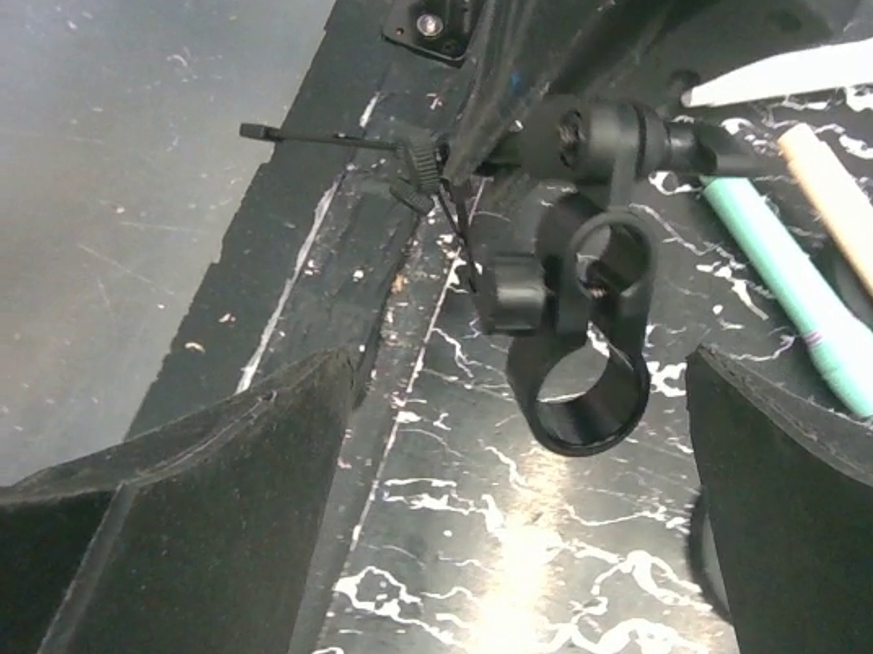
the teal-green microphone left-right relation to gripper: right
TCP to the teal-green microphone along tool axis: 16.1 centimetres
